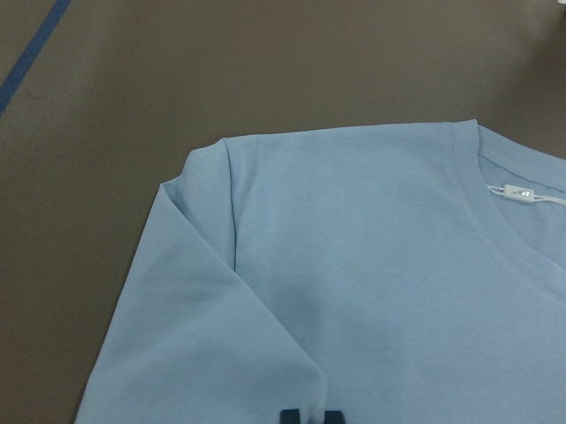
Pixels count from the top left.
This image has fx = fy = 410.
Tell me if the point at (273,264) is beyond 5 inches from the camera. yes
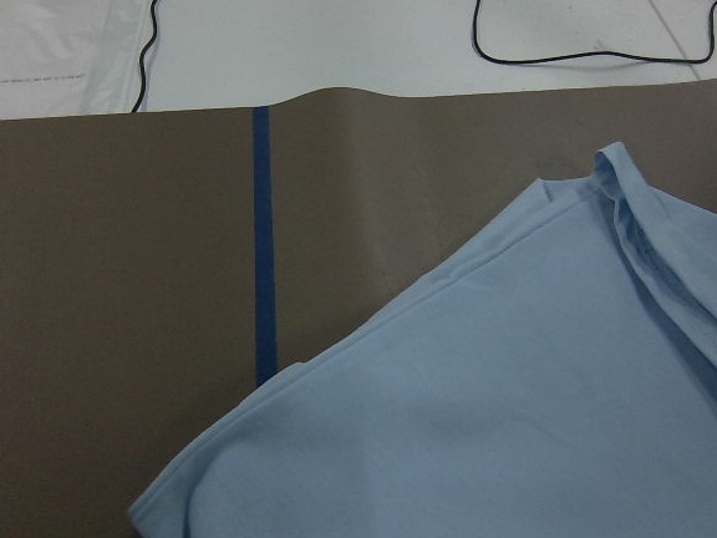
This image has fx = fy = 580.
Tell me if the point at (80,152) is beyond 25 inches from the camera. no
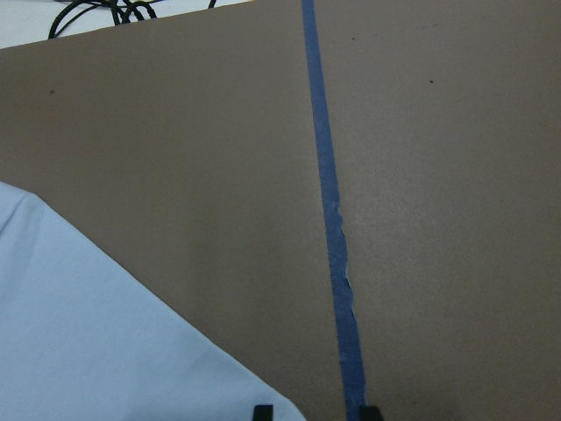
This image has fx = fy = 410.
Tell me if the point at (439,37) is beyond 9 inches from the camera. yes
